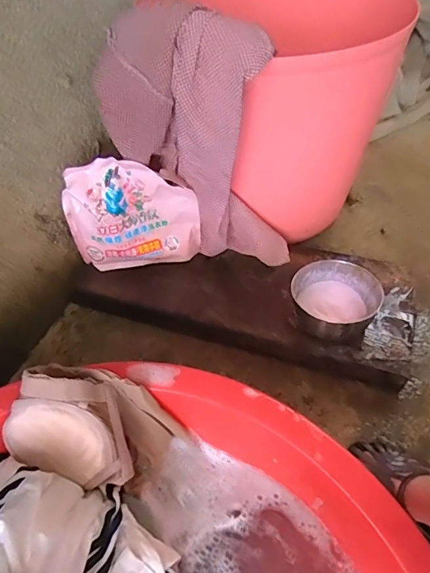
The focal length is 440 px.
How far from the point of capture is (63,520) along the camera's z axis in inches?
17.04

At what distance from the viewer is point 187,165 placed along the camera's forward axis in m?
0.669

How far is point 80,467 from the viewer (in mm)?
497

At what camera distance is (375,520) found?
437 millimetres

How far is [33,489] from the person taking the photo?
1.448 ft

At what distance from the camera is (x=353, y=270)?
731 millimetres

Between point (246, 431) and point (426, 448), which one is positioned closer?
point (246, 431)

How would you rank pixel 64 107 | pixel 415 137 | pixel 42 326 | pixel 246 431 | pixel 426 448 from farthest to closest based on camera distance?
pixel 415 137
pixel 42 326
pixel 64 107
pixel 426 448
pixel 246 431

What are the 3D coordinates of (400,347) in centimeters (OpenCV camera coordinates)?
(29.3, 9.7, 69.9)

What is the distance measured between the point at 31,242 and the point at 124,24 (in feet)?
1.131

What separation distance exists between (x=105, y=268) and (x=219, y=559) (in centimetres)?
50.2

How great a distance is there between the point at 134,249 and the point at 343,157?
0.408 m

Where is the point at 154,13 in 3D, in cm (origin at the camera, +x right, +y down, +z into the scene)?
(-7.5, -33.8, 54.6)

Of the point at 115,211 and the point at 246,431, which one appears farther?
the point at 115,211

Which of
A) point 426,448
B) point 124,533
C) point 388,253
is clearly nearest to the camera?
point 124,533

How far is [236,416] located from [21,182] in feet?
1.487

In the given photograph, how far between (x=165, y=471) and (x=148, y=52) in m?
0.531

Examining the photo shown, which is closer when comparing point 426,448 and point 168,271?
point 426,448

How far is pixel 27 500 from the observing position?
1.403 feet

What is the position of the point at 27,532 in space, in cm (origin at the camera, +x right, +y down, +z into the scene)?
(-17.1, 22.3, 40.1)

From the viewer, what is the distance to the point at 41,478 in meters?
0.464

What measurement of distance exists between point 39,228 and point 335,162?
52.5cm

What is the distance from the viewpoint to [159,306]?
753 millimetres
